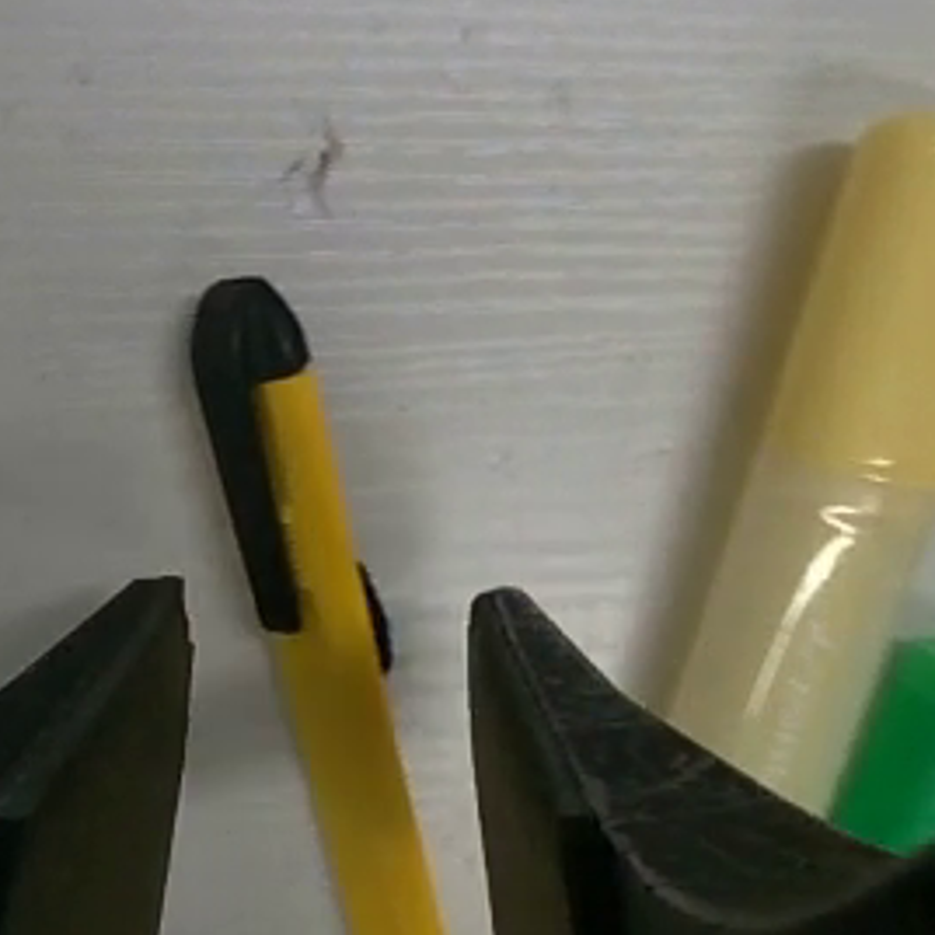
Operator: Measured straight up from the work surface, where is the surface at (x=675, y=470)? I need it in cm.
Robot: 0.0 cm.
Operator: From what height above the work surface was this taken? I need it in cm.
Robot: 15.6 cm.
